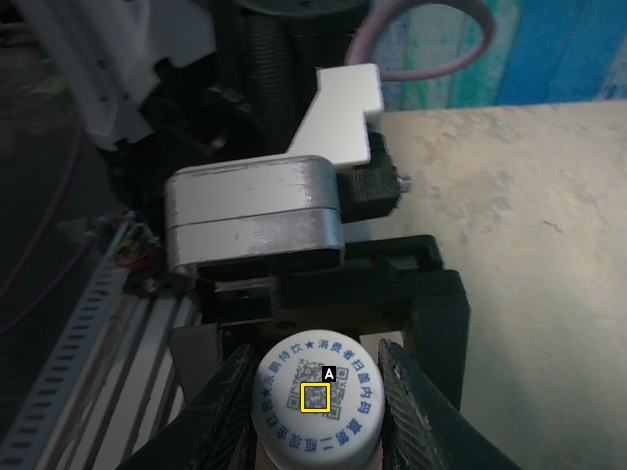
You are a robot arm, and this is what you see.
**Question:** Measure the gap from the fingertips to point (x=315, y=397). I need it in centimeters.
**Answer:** 1.5

